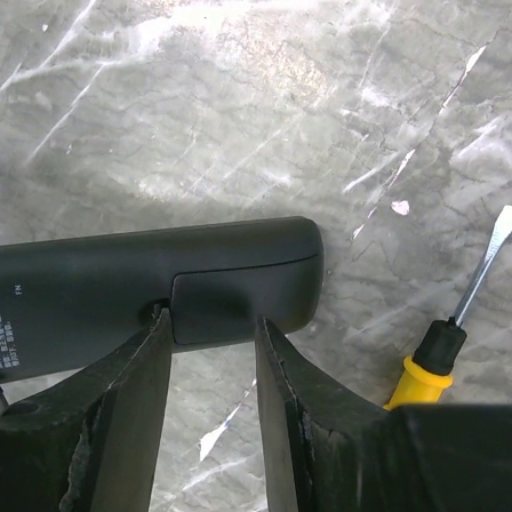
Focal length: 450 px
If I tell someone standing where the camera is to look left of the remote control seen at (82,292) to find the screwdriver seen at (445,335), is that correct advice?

No.

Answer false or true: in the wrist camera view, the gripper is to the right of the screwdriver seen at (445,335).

False.

